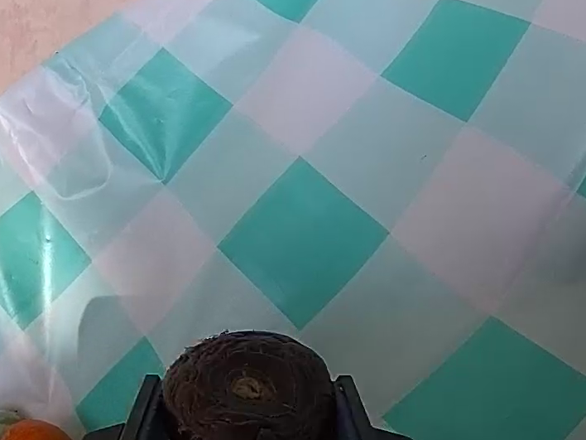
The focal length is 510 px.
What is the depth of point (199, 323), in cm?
23.1
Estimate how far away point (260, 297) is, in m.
0.223
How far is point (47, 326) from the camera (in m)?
0.263
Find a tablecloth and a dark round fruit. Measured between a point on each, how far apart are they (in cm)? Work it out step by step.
Tablecloth: at (493, 145), depth ≈ 18.1 cm
Dark round fruit: at (250, 412), depth ≈ 10.3 cm
Difference across the image ≈ 12.4 cm
Depth difference = 18.1 - 10.3 = 7.8 cm
Distance = √(difference across the image² + depth difference²) = √(12.4² + 7.8²) = 14.6 cm
